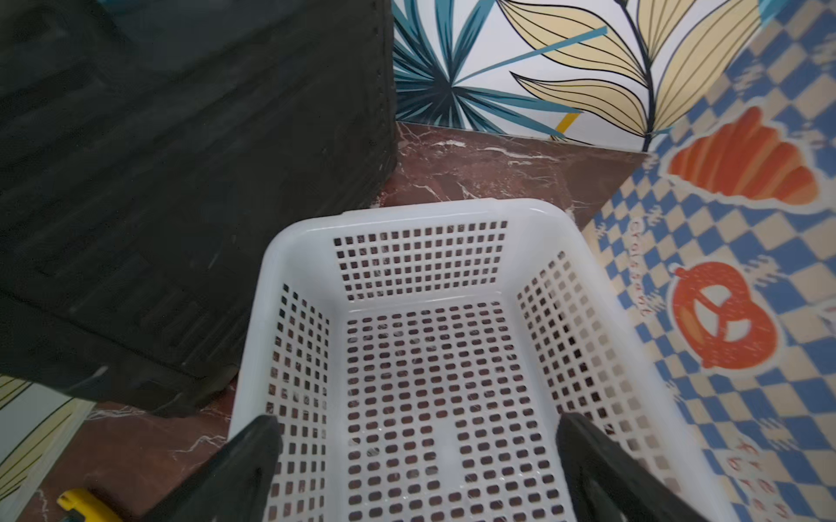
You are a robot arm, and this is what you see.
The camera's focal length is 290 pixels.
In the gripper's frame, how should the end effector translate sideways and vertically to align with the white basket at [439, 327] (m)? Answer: right by 0.023 m / down by 0.111 m
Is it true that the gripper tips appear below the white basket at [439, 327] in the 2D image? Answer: yes
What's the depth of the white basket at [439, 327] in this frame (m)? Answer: 0.310 m
